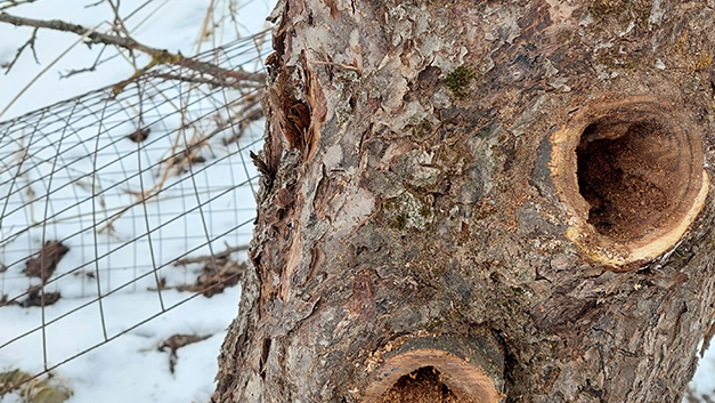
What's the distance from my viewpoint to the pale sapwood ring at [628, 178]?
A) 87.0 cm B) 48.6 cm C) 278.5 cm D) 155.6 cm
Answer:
B) 48.6 cm
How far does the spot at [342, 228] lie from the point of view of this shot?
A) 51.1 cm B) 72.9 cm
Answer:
A) 51.1 cm
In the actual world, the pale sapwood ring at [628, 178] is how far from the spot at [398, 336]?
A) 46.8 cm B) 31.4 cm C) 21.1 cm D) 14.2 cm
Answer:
D) 14.2 cm
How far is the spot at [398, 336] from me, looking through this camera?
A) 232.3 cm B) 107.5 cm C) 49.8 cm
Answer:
C) 49.8 cm
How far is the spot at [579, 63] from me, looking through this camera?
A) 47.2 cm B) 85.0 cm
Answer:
A) 47.2 cm
